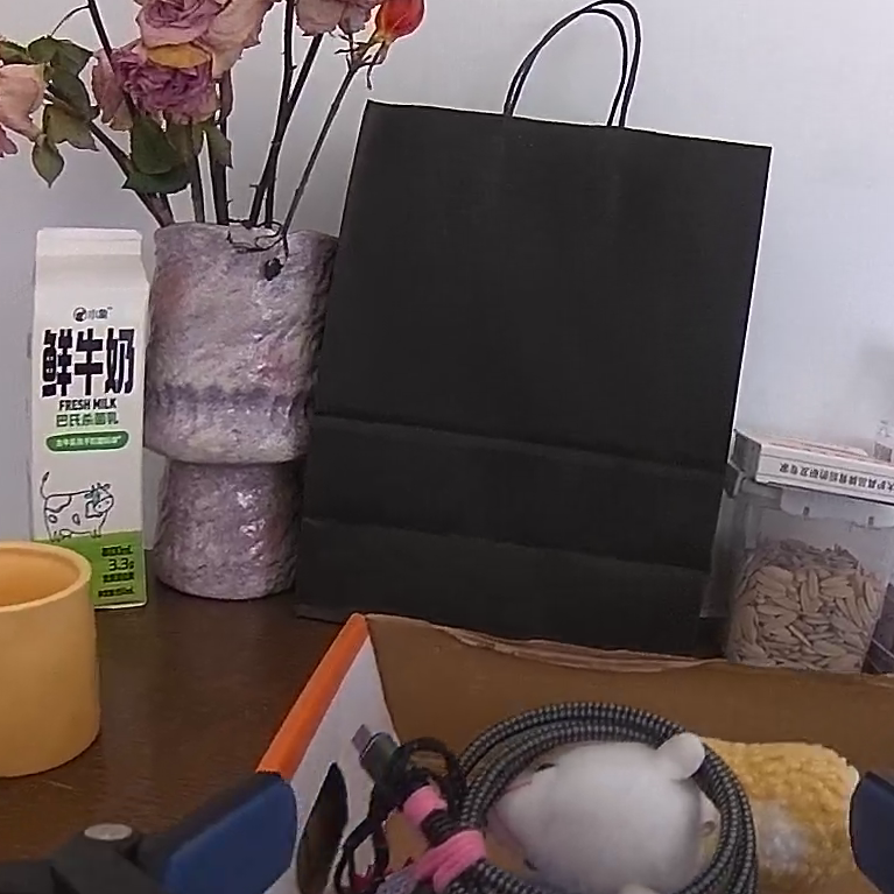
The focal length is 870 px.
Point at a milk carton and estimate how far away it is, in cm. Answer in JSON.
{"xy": [90, 415], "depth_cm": 45.1}
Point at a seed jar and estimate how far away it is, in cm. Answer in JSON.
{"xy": [800, 602], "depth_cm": 53.8}
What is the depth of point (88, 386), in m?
0.45
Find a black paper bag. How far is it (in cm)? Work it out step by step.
Location: (532, 367)
Edges: (332, 289), (742, 348)
Span in the image = sqrt((742 - 332)**2 + (348 - 289)**2) = 414 px
True span ~ 24.8 cm
Distance from the camera = focal length * true span / span in the image = 870 * 24.8 / 414 = 52.1 cm
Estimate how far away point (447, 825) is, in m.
0.21
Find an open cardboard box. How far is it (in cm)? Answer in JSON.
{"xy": [696, 689], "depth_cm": 36.6}
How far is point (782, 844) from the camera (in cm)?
26.3
